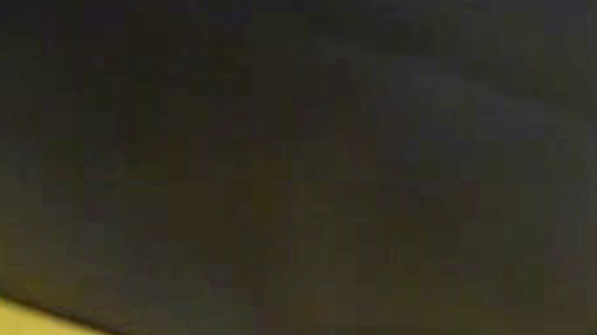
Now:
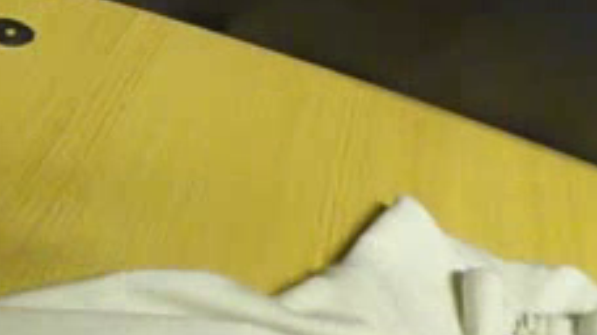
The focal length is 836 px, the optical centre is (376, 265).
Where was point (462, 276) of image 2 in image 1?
out of view
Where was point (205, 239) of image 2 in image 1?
out of view
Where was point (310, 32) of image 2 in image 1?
out of view
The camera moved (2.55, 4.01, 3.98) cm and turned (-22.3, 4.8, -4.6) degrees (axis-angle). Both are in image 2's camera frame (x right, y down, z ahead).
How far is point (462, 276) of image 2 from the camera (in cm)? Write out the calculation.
Same point in image 1: out of view, so can't triangulate
Estimated depth: about 40.9 cm
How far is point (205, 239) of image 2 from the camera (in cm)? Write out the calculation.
Same point in image 1: out of view, so can't triangulate
Estimated depth: about 39.2 cm
